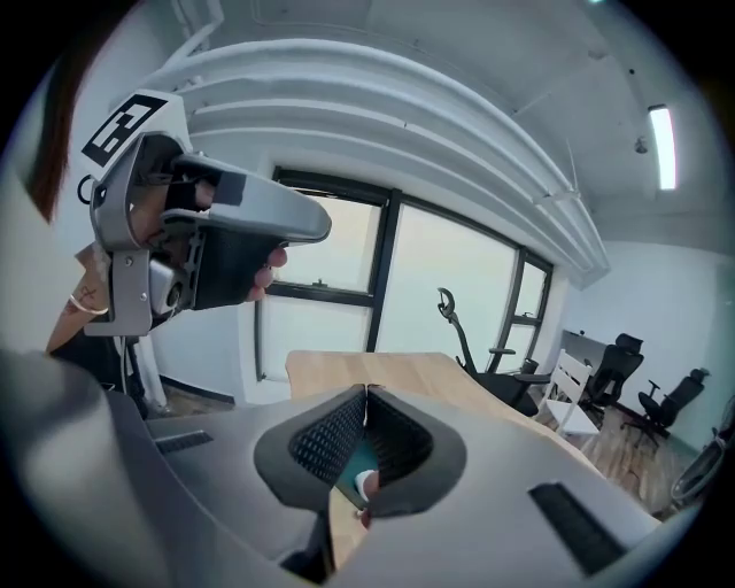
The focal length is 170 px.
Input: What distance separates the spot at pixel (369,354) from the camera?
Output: 0.77 meters
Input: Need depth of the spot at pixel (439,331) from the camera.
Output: 1.59 meters
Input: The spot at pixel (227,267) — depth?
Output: 0.10 meters
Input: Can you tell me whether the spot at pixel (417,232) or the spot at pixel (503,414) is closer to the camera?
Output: the spot at pixel (503,414)
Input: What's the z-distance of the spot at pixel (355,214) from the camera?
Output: 1.23 meters
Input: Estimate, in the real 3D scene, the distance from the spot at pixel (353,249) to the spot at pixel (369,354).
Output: 0.82 meters
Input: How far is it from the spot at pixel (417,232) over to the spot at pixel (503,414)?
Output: 1.33 meters
